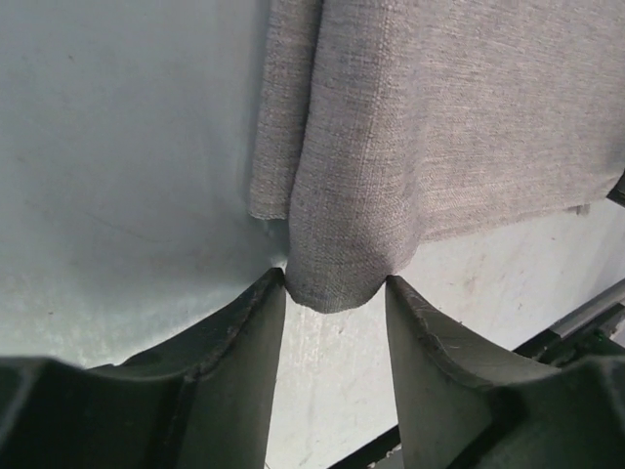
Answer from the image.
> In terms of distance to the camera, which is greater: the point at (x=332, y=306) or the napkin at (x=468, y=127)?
the napkin at (x=468, y=127)
